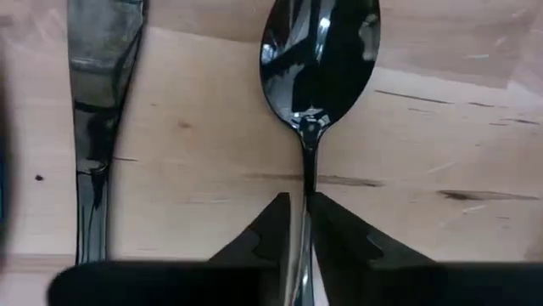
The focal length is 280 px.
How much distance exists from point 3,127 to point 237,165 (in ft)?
0.26

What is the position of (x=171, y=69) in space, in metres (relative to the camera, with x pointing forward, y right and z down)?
(0.091, -0.034, -0.028)

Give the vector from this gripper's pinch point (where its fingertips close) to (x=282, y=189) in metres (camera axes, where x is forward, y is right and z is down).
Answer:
(0.003, -0.006, -0.005)

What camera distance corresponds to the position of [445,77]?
10.6 cm

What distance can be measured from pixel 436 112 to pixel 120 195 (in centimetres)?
12.8

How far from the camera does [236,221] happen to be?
0.11 metres

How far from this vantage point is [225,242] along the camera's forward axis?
0.383 ft

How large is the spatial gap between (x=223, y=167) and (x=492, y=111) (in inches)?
4.45

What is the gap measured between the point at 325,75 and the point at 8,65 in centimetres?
9.9

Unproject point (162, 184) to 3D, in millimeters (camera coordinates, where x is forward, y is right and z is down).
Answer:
(104, -42, 11)

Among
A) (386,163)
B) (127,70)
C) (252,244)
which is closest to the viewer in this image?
(252,244)

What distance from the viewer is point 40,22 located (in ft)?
0.27

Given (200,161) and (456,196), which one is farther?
(456,196)

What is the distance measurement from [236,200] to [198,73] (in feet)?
0.17

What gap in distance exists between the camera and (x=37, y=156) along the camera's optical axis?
95 mm

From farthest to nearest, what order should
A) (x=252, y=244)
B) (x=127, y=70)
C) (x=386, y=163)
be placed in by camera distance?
(x=386, y=163) → (x=127, y=70) → (x=252, y=244)

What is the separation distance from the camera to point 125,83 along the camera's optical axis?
0.297ft

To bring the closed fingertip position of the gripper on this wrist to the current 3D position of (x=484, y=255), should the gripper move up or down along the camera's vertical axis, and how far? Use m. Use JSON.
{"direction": "down", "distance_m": 0.033}

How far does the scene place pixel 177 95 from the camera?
94 millimetres

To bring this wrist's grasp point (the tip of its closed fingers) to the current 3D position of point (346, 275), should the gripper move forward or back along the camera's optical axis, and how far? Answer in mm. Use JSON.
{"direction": "back", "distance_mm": 41}

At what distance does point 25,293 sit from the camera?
0.11 metres

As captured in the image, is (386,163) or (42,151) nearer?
(42,151)

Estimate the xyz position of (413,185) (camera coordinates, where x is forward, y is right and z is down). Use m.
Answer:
(0.120, 0.062, 0.014)

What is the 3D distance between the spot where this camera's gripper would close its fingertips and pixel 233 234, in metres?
0.03

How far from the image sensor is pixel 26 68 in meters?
0.09

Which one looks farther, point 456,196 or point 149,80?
point 456,196

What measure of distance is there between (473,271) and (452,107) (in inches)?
3.78
